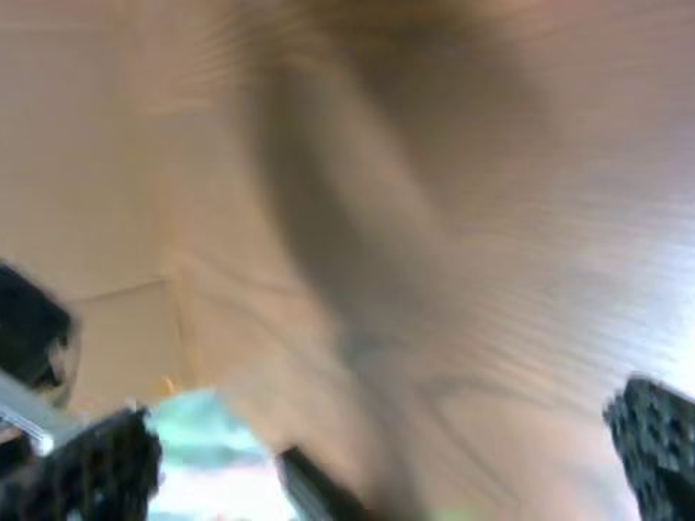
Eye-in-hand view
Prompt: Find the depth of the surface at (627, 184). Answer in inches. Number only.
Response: 6.6

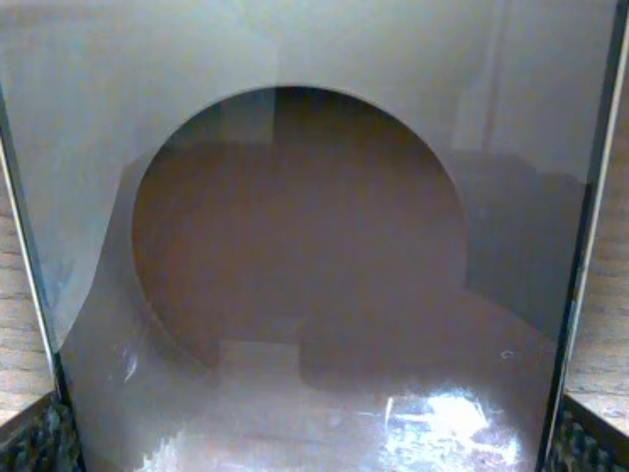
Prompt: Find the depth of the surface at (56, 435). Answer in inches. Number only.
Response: 3.1

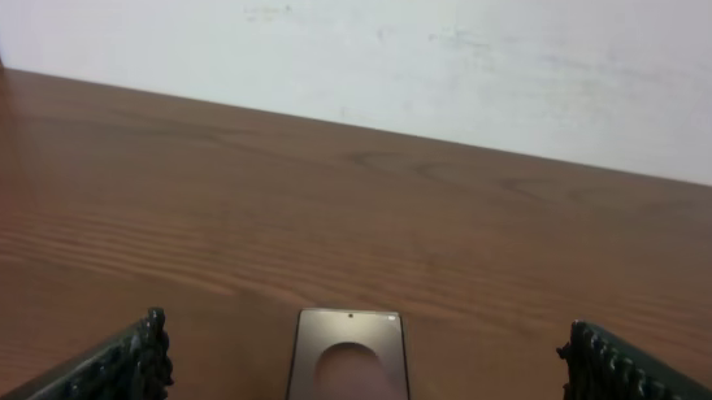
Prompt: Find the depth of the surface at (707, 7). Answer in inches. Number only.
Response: 19.1

